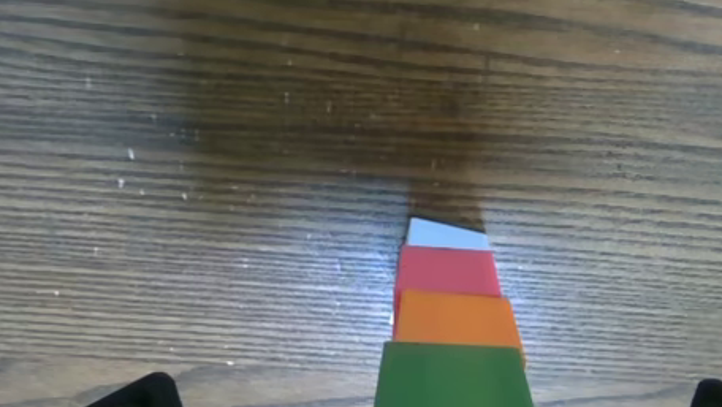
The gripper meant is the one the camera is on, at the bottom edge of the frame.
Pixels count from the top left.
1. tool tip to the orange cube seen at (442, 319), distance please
Around 0.018 m, I'd say.
